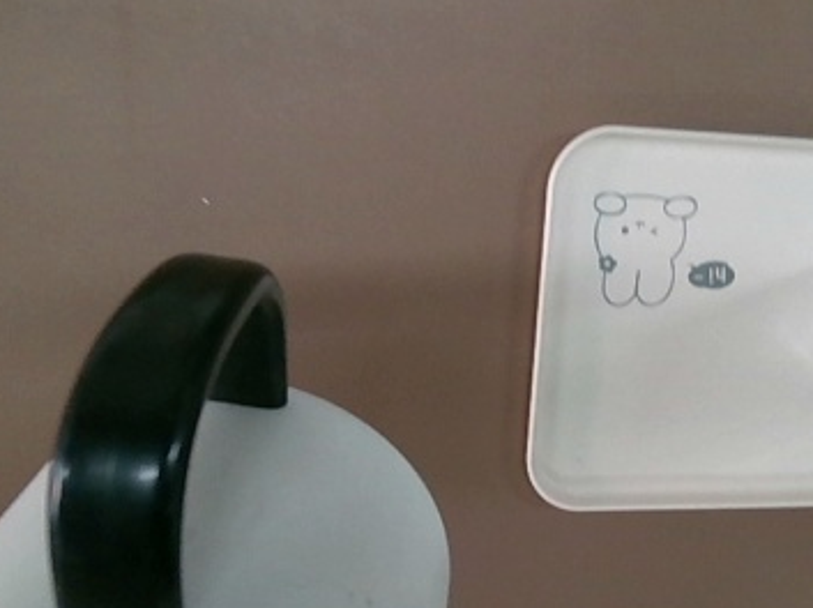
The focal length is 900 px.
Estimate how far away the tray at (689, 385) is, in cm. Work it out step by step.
Real size ≈ 22.1 cm
Opposite edges: (775, 505), (798, 139)
Apparent size = √((798 - 775)² + (505 - 139)²) = 367 px
Depth = focal length · real size / apparent size = 900 · 22.1 / 367 = 54.2 cm
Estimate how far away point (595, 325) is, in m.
0.505
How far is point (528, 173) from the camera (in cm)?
47.8
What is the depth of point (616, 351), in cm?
51.2
